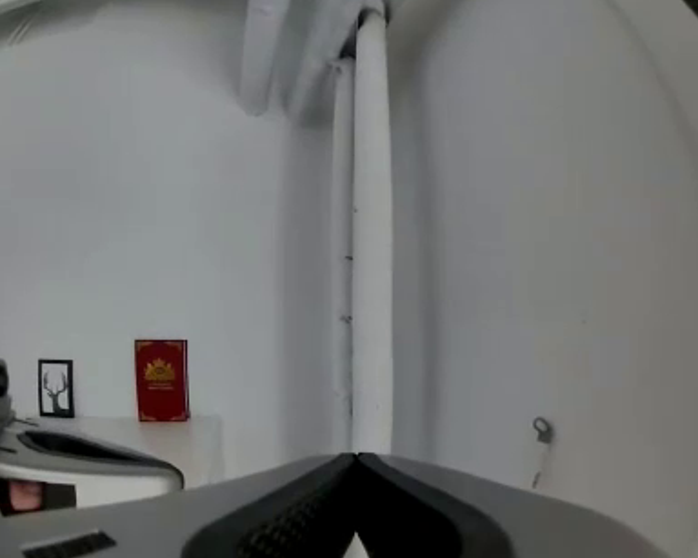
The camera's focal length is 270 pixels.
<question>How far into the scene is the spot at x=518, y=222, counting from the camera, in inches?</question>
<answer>The depth is 18.3 in.</answer>
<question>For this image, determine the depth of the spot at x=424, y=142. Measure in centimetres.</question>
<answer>I'd estimate 78.6 cm.</answer>
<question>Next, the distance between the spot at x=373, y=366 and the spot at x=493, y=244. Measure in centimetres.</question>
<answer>Close to 35.0 cm.</answer>
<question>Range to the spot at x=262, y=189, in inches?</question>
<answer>Looks like 41.1 in.</answer>
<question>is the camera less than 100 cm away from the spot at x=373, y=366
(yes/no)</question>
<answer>yes</answer>
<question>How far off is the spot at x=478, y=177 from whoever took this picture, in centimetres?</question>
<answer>Around 57.1 cm.</answer>
